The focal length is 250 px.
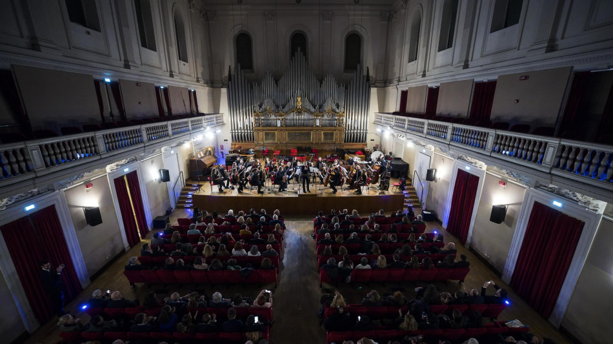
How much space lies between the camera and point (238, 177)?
41.9ft

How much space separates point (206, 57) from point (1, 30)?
14105 millimetres

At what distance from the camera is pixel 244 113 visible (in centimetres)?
1956

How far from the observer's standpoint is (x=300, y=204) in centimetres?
1245

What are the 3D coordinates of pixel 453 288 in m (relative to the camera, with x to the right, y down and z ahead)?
(4.57, 3.64, 7.69)

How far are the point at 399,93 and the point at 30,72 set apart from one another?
17.8 m

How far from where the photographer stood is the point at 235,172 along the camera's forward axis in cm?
1312

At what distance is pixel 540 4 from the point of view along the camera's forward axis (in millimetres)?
7168

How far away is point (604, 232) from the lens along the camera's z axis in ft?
18.0

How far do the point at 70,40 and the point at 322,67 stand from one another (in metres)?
16.0

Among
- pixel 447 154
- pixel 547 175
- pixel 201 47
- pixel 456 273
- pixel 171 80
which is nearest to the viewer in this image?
pixel 547 175

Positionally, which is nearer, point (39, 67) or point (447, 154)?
point (39, 67)

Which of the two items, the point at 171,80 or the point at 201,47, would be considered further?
the point at 201,47

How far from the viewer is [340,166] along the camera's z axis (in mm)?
13562

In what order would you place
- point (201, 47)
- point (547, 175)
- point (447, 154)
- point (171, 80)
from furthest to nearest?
point (201, 47), point (171, 80), point (447, 154), point (547, 175)

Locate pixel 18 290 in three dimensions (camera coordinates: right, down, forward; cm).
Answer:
(-689, 284, 591)

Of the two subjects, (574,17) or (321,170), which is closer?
(574,17)

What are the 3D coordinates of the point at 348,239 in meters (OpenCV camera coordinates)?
(1.40, 2.27, 8.29)

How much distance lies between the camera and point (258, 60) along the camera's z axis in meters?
20.1

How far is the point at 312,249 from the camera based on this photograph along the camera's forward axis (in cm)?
959

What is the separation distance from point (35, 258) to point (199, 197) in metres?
6.48

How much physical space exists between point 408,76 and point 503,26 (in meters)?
7.28

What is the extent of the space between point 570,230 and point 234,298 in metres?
8.48
